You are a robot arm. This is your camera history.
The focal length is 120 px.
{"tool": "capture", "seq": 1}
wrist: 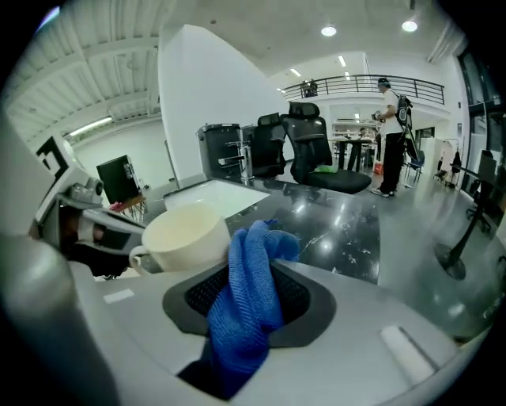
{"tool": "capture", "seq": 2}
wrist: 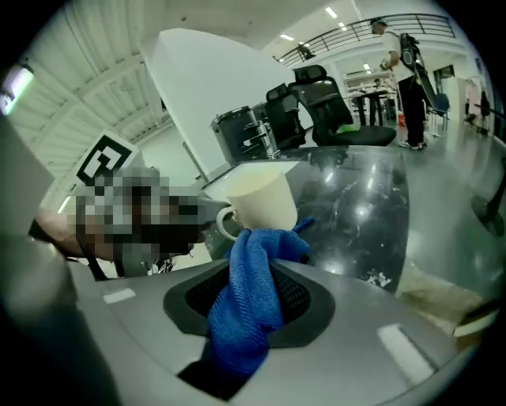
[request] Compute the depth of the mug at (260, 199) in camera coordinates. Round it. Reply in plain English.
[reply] The photo places the mug at (260, 199) at a depth of 13 centimetres.
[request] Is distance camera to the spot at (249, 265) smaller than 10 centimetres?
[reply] Yep.
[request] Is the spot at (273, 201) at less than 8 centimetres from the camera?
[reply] Nope.
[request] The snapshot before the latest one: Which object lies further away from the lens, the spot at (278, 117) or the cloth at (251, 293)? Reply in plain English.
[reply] Between the spot at (278, 117) and the cloth at (251, 293), the more distant from the lens is the spot at (278, 117).
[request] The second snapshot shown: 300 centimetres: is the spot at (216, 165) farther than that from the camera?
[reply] Nope.
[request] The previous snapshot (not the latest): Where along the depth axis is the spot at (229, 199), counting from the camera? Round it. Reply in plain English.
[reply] In camera coordinates, the spot at (229, 199) has a depth of 39 centimetres.
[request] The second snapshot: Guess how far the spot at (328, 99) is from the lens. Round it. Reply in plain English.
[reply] The camera is separated from the spot at (328, 99) by 45 centimetres.
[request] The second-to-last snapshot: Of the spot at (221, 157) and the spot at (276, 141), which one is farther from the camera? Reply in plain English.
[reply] Of the two, the spot at (276, 141) and the spot at (221, 157), the farther is the spot at (221, 157).
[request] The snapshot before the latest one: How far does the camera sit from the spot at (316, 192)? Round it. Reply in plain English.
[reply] The spot at (316, 192) appears at a camera distance of 34 centimetres.
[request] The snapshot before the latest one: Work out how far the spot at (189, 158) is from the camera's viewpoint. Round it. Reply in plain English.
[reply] Relative to the camera, the spot at (189, 158) sits at a depth of 107 centimetres.
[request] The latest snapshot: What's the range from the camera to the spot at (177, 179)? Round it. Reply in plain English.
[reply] The spot at (177, 179) has a depth from the camera of 360 centimetres.
